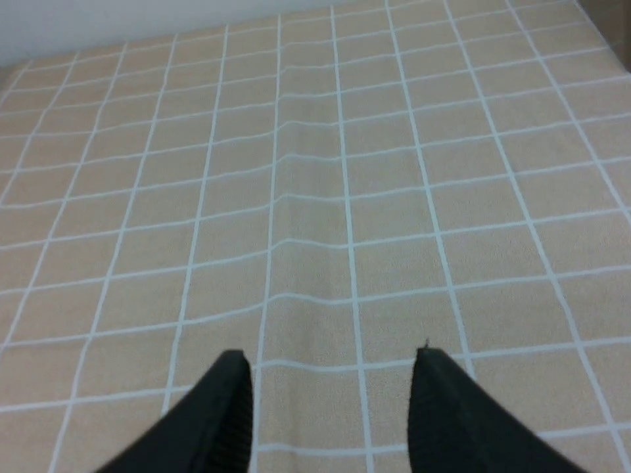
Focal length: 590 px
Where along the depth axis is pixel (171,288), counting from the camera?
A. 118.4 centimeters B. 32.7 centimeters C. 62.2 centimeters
B
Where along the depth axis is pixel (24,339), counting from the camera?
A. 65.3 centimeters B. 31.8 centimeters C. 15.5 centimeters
B
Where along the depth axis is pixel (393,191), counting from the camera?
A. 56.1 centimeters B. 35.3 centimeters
B
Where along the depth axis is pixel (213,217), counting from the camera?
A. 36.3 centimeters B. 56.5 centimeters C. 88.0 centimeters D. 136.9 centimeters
A
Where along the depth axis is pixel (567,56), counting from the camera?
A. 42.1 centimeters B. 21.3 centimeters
A
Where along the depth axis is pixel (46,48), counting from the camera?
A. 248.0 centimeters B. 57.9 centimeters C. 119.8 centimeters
B
